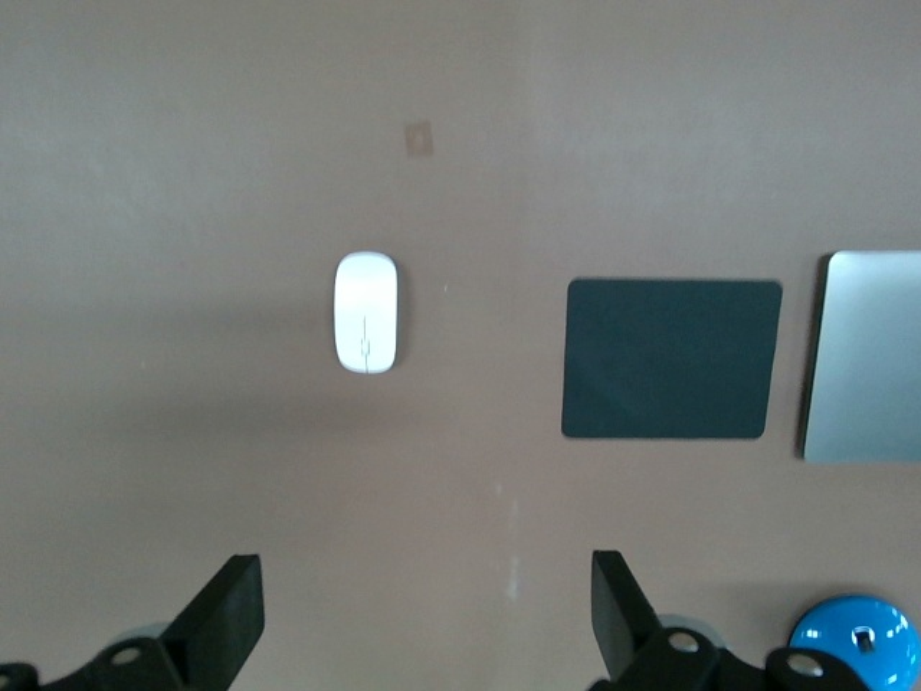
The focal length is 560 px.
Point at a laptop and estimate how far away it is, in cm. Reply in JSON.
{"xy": [862, 357], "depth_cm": 54.0}
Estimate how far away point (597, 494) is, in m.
0.579
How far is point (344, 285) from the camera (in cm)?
51.6
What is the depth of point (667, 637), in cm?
10.7
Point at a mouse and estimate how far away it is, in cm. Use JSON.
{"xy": [366, 313], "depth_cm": 52.1}
